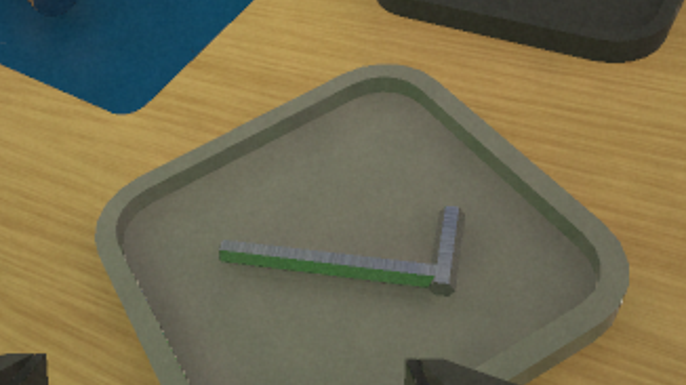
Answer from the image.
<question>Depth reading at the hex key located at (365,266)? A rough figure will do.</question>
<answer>10 inches</answer>
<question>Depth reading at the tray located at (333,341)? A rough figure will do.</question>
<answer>9 inches</answer>
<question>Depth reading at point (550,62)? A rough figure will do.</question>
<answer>12 inches</answer>
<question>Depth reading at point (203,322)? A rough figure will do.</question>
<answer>10 inches</answer>
